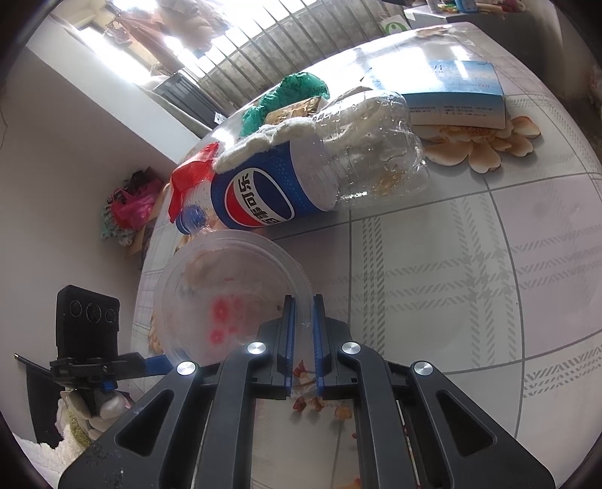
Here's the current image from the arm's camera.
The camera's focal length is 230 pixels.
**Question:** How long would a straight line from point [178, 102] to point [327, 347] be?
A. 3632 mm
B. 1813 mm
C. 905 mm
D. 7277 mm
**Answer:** B

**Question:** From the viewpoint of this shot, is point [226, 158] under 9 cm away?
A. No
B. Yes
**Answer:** A

